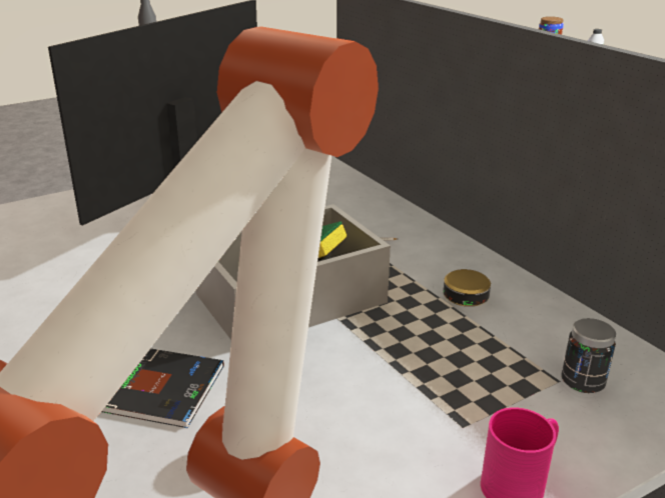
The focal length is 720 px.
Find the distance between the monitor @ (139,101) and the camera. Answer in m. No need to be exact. 1.42
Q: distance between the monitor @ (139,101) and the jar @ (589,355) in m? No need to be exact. 0.95
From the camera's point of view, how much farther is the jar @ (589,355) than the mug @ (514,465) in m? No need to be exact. 0.20
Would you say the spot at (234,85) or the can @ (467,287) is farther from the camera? can @ (467,287)
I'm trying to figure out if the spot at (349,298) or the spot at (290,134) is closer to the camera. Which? spot at (290,134)
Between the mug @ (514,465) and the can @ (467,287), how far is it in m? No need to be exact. 0.48
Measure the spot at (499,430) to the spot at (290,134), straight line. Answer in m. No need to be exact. 0.55
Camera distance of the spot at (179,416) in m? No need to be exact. 1.04
